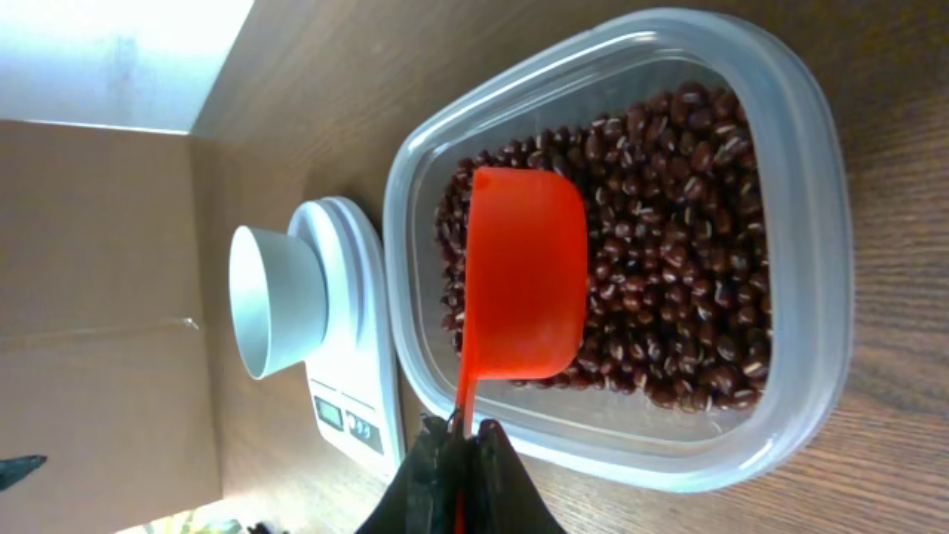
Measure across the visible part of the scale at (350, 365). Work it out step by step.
True size ≈ 22.1 cm
Opposite edges: (329, 197), (363, 466)
Apparent size = √((363 - 329)² + (466 - 197)²) = 271 px
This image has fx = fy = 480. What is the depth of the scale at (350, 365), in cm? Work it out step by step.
Depth = focal length × true size / apparent size = 480 × 22.1 / 271 = 39.1 cm
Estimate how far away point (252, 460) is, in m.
0.784
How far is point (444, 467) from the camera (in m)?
0.072
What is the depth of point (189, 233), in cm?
106.2
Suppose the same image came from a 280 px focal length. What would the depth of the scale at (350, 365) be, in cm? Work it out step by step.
Depth = focal length × true size / apparent size = 280 × 22.1 / 271 = 22.8 cm
